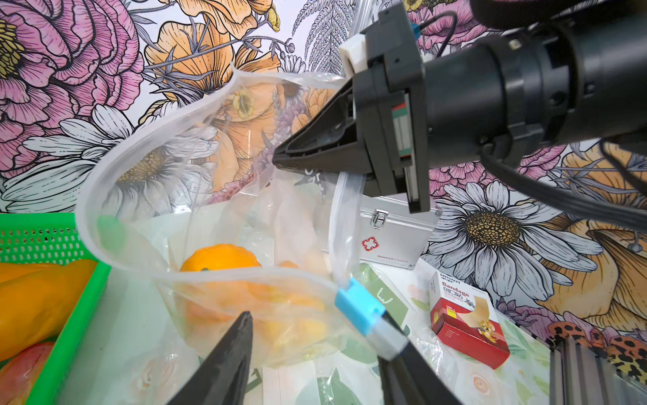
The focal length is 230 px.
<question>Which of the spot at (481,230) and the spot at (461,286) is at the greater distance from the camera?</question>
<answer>The spot at (481,230)</answer>
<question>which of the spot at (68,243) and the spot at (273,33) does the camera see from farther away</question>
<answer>The spot at (273,33)</answer>
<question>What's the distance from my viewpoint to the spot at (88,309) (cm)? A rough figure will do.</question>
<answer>24 centimeters</answer>
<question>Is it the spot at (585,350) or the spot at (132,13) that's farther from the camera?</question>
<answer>The spot at (585,350)</answer>
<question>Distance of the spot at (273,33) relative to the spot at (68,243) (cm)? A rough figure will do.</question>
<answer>53 centimeters</answer>
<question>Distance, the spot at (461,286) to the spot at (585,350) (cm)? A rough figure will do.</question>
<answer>28 centimeters</answer>
